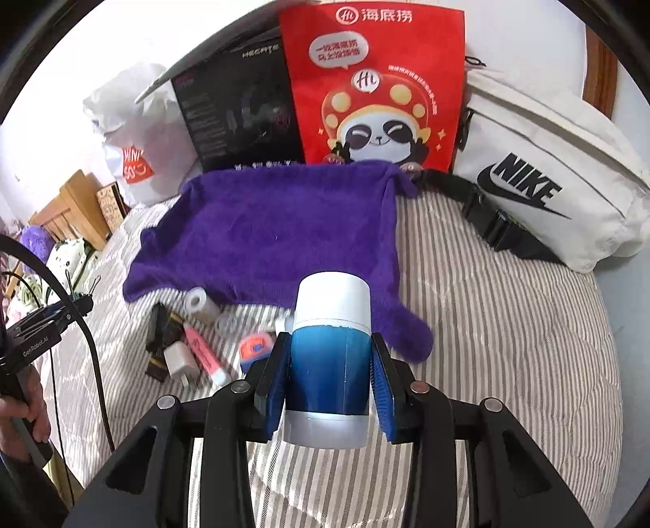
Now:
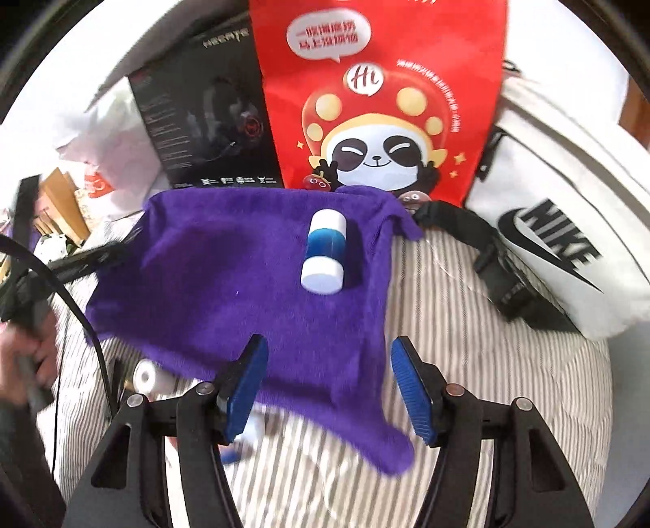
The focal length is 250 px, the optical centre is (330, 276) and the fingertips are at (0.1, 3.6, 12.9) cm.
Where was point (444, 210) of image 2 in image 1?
[434, 175]
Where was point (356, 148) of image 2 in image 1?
[363, 131]
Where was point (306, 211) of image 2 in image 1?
[327, 179]
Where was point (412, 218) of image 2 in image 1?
[409, 180]
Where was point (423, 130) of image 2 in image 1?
[411, 115]
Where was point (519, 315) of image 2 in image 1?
[506, 247]
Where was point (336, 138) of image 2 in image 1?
[348, 125]
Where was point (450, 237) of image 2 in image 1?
[441, 195]
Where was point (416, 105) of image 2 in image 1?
[404, 96]
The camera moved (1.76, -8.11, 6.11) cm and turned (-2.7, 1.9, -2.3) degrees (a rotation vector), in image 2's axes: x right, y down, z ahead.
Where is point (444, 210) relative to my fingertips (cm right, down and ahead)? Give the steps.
Same point in image 1: (434, 175)
Lens distortion: too large to triangulate
Estimated depth ≈ 25.4 cm
Right of the camera ≈ 12.8 cm
Down from the camera ≈ -7.4 cm
Offset = (right, down, depth) - fingertips = (12.8, -7.4, 25.4) - (0.1, 3.6, 12.9) = (12.7, -11.0, 12.5) cm
Between the fingers? no
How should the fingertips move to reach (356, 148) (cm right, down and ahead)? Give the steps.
Same point in image 1: (363, 131)
Lens distortion: too large to triangulate
Estimated depth ≈ 23.2 cm
Right of the camera ≈ 2.8 cm
Down from the camera ≈ -13.2 cm
Offset = (right, down, depth) - fingertips = (2.8, -13.2, 23.2) - (0.1, 3.6, 12.9) = (2.7, -16.8, 10.3) cm
Between the fingers? no
